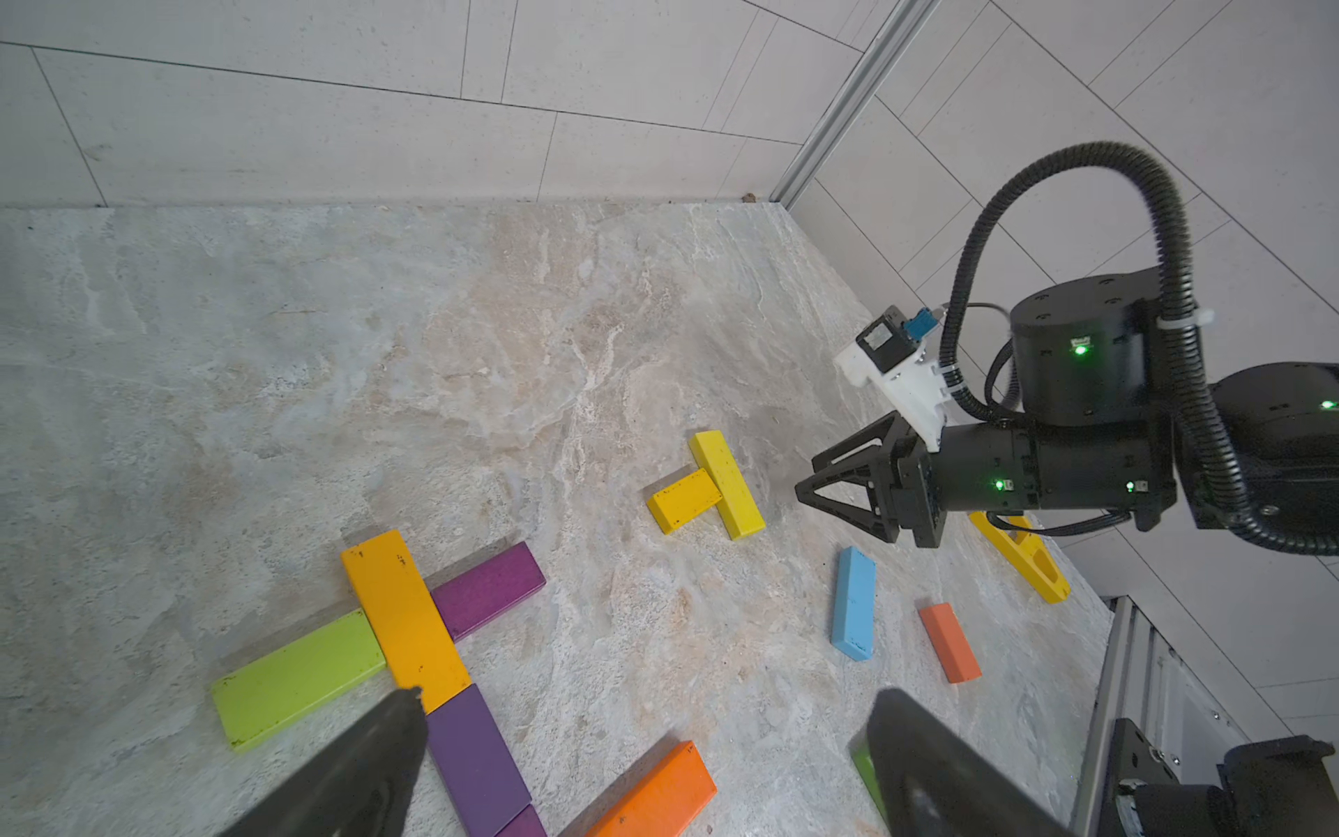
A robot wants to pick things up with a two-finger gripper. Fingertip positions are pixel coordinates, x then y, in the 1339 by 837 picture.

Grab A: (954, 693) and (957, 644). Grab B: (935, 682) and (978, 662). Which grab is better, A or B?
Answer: B

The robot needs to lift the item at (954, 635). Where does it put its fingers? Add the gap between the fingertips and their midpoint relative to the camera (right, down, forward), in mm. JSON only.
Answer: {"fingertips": [[929, 596], [972, 689]], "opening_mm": 74, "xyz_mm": [267, 168, 418]}

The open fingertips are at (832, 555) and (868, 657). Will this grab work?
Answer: No

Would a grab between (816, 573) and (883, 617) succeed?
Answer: Yes

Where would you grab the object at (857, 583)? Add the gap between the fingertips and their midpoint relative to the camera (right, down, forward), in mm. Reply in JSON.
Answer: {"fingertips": [[813, 600], [882, 607]], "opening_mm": 77, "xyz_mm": [164, 127, 387]}

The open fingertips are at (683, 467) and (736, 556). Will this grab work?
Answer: Yes

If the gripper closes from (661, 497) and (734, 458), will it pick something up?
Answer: No

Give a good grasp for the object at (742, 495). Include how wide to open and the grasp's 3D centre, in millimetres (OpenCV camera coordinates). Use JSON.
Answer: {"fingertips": [[675, 469], [744, 557]], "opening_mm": 83, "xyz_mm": [45, 54, 368]}

